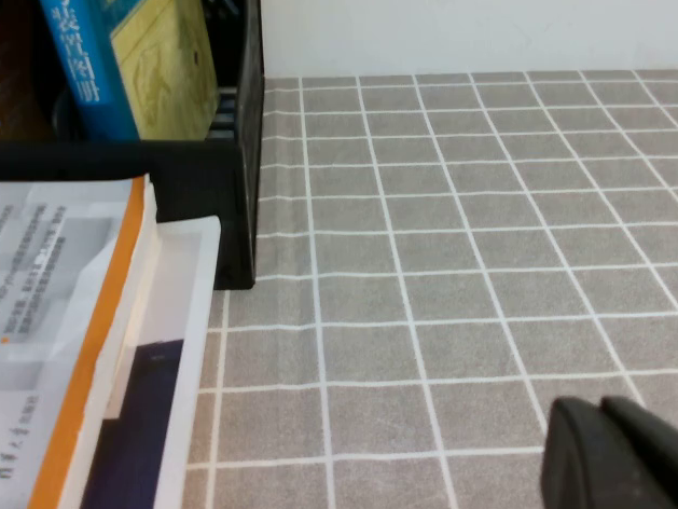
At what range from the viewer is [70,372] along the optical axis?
228 millimetres

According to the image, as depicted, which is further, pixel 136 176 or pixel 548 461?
pixel 136 176

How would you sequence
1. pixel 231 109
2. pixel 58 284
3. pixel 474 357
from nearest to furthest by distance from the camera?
pixel 58 284
pixel 474 357
pixel 231 109

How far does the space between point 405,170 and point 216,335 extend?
20.2 centimetres

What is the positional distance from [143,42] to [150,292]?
0.496ft

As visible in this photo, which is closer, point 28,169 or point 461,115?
point 28,169

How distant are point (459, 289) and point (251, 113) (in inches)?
6.32

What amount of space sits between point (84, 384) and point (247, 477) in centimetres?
8.8

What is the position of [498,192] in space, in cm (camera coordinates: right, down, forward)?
(11.0, -4.3, 45.4)

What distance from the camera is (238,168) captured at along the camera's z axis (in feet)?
1.030

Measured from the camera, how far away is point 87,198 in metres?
0.302

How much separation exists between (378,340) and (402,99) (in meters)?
0.279

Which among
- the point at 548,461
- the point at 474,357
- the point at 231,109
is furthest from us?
the point at 231,109

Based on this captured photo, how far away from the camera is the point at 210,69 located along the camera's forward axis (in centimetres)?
51.1

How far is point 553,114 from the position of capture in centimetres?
54.4

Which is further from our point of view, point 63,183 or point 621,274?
point 621,274

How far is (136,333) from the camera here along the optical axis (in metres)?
0.274

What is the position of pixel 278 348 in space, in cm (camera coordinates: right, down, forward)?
(-3.1, 4.8, 33.3)

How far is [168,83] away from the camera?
0.401 m

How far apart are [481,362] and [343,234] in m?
0.124

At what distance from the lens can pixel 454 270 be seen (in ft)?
1.276

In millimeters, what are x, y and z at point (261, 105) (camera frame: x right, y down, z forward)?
(-60, -116, 510)

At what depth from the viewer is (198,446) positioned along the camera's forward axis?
0.287 metres
